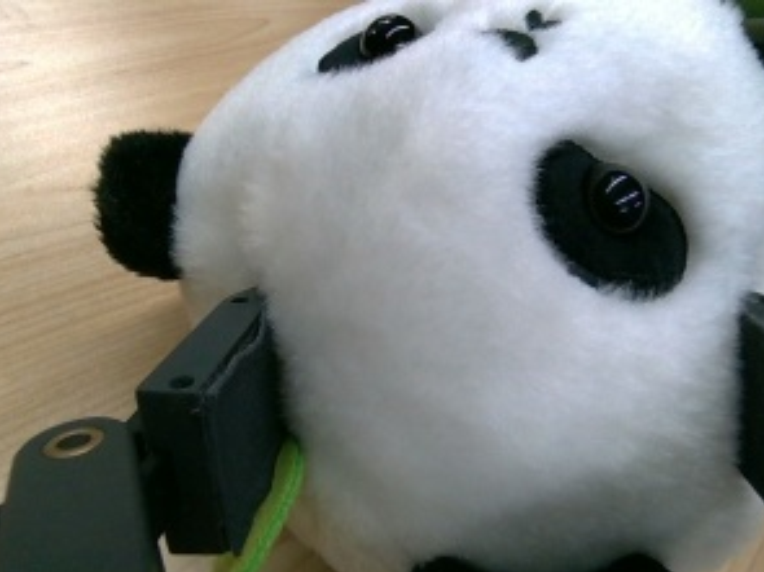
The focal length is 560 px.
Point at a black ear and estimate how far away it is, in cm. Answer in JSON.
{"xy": [143, 154], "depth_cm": 10.2}
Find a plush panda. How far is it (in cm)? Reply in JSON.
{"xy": [506, 185], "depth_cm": 7.2}
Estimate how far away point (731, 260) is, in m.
0.078
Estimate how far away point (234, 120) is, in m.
0.093
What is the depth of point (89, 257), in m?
0.156
